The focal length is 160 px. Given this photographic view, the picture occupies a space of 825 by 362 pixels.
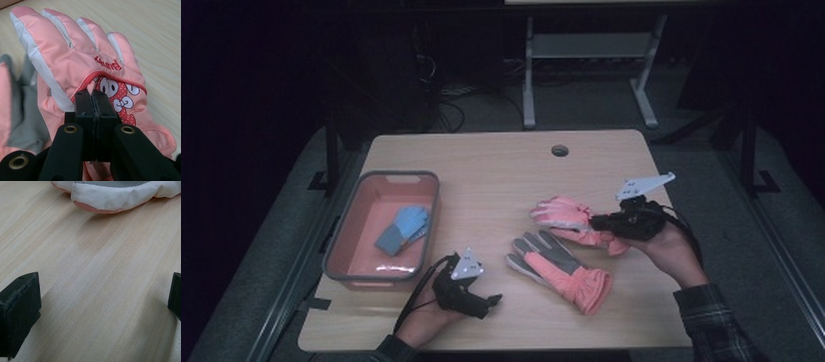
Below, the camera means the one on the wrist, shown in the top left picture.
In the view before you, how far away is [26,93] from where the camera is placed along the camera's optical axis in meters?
0.222

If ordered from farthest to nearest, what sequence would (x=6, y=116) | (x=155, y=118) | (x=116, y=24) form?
(x=116, y=24) > (x=155, y=118) > (x=6, y=116)

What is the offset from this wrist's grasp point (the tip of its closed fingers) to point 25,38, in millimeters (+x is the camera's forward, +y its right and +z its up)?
(3, -44, 45)

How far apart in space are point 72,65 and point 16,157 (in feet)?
0.236

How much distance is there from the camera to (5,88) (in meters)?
0.204

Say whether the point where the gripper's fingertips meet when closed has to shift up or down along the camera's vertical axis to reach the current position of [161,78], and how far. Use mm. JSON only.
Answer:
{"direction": "up", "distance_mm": 25}

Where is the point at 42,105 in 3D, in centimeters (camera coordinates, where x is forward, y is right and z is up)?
(12.8, -3.8, -1.2)

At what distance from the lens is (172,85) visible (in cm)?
24.8

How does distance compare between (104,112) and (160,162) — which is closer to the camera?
(160,162)

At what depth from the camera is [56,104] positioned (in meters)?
0.121

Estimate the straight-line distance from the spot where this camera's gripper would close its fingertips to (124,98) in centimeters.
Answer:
3.6

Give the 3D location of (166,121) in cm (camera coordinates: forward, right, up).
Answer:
(22.2, 9.6, -4.0)

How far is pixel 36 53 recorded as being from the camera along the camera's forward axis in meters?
0.109

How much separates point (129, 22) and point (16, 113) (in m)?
0.255

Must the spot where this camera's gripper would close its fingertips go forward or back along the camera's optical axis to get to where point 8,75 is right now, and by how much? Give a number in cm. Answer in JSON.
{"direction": "forward", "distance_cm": 9.6}

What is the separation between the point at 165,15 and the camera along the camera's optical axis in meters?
0.323

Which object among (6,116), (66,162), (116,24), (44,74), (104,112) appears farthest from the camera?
(116,24)

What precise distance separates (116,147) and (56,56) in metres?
0.073

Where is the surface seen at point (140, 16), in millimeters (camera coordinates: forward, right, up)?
(321, 94, 140)

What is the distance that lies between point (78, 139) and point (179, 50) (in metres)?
0.276

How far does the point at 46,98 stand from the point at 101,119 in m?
0.066

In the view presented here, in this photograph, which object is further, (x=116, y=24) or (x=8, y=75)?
(x=116, y=24)

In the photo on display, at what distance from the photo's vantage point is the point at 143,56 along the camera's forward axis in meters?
0.274

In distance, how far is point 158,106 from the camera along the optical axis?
0.762 ft

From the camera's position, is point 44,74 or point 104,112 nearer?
point 104,112

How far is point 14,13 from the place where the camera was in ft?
0.415

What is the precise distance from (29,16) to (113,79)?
83mm
